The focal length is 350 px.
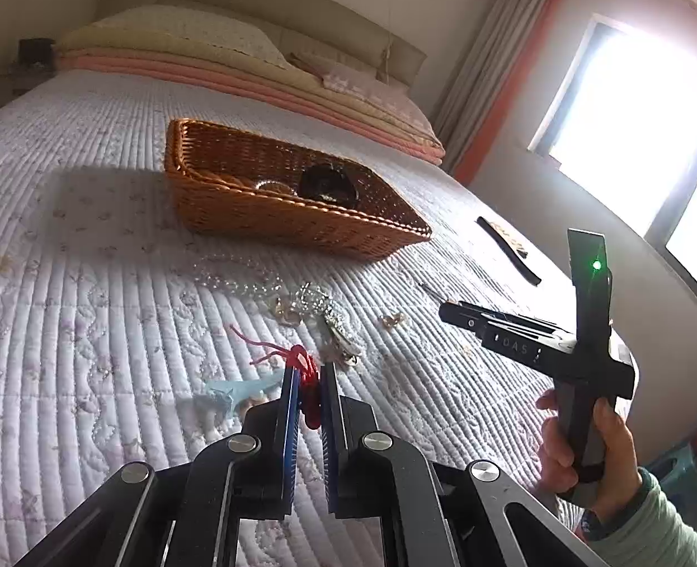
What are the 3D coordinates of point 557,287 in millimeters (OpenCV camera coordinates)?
(613, 8, 876)

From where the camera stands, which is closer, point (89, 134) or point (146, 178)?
point (146, 178)

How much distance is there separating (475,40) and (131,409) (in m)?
2.874

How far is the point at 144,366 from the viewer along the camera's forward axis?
162 millimetres

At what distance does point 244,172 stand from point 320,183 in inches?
3.90

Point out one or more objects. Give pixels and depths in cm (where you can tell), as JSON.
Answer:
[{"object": "quilted bedspread", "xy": [31, 312], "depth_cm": 13.9}, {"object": "wicker basket", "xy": [222, 200], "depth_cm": 24.5}, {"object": "red cord bracelet", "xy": [304, 362]}]

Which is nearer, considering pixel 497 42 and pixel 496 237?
pixel 496 237

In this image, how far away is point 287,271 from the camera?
0.300m

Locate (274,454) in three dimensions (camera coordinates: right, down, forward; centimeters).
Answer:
(-1.6, 4.0, 7.2)

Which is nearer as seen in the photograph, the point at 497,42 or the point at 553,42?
the point at 553,42

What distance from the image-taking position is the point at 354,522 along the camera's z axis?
0.150 meters

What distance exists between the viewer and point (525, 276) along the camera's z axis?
29.21 inches

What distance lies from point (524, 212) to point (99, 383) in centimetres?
219.6

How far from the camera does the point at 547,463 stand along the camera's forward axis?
0.701 ft

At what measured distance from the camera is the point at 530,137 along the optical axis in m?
1.838

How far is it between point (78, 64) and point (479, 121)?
7.215 ft

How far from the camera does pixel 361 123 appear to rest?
4.388ft

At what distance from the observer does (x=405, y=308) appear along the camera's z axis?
348mm
